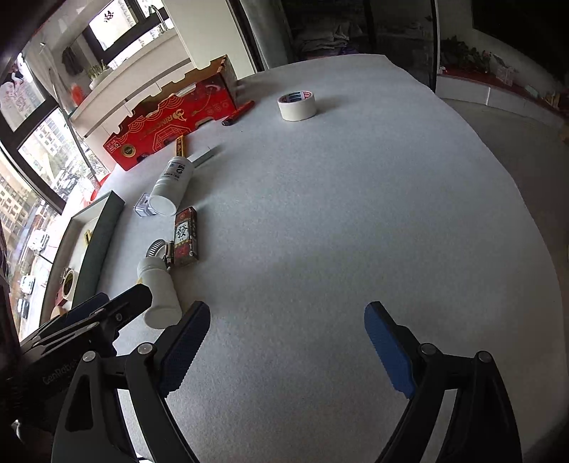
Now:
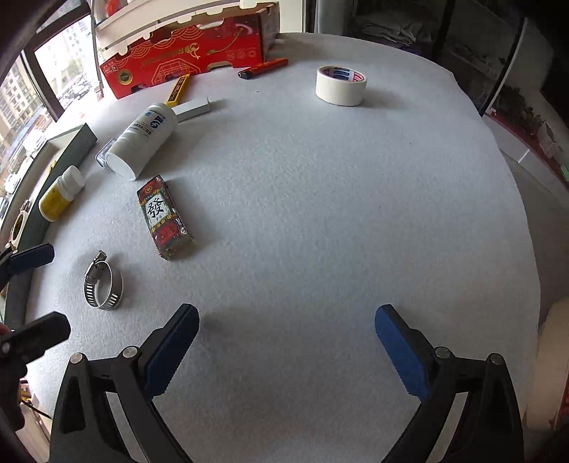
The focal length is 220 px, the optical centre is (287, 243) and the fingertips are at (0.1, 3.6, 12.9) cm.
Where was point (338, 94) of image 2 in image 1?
[298, 112]
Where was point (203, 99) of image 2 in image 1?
[205, 148]
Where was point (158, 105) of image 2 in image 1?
[176, 158]
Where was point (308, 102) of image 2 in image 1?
[279, 125]
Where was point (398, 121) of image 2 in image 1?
[350, 117]
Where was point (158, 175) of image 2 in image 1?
[190, 207]
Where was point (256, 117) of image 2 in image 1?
[247, 150]
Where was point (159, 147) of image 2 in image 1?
[186, 187]
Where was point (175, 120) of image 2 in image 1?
[192, 166]
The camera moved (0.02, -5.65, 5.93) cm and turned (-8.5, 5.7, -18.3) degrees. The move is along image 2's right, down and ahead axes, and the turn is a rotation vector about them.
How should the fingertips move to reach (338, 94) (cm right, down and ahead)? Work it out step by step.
Match in image 1: (298, 112)
Lens distortion: too large to triangulate
Estimated depth: about 17.6 cm
Right of the camera: about 5.1 cm
Down from the camera: about -14.7 cm
Offset = (right, down, depth) - fingertips = (5.1, -14.7, 17.6) - (0.1, 3.6, 12.9) = (5.0, -18.3, 4.7) cm
Would the fingertips close on that exact spot? no
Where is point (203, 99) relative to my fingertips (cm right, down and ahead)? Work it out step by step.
Match in image 1: (205, 148)
Lens distortion: too large to triangulate
Estimated depth: about 18.7 cm
Right of the camera: about -9.0 cm
Down from the camera: about -15.5 cm
Offset = (right, down, depth) - fingertips = (-9.0, -15.5, 18.7) - (0.1, 3.6, 12.9) = (-9.1, -19.1, 5.8) cm
Would the fingertips close on that exact spot? no
